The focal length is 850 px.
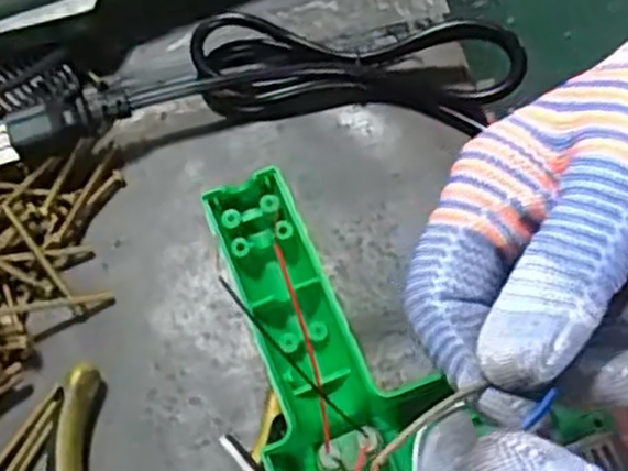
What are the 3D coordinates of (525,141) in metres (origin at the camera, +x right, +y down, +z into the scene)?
(0.055, -0.024, 0.218)

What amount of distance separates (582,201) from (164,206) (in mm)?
230

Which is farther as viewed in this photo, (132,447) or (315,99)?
(315,99)

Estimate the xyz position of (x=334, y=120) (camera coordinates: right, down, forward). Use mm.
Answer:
(10, -54, 399)

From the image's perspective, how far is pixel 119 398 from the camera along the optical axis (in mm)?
346

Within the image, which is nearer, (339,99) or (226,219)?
(226,219)

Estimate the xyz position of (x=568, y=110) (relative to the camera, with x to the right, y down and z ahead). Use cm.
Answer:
(6.5, -3.2, 21.5)

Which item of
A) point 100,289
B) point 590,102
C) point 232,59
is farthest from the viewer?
point 232,59

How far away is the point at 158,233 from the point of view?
15.07 inches

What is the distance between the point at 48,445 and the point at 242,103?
0.170 m

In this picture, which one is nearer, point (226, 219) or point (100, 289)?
point (226, 219)

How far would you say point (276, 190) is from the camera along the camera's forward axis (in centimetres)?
33.7

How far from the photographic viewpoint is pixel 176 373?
1.139 ft

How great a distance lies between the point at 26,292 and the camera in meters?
0.369

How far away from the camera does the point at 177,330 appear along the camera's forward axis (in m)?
0.355

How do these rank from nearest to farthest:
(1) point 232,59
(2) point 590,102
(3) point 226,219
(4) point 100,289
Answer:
(2) point 590,102 → (3) point 226,219 → (4) point 100,289 → (1) point 232,59

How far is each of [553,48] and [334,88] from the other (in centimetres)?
115.8

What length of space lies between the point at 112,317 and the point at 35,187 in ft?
0.228

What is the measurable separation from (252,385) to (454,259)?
14.7cm

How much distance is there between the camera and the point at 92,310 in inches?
14.26

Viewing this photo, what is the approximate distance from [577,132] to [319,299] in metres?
0.138

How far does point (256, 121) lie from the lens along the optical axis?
40.2 cm

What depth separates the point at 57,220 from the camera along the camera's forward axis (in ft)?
1.250
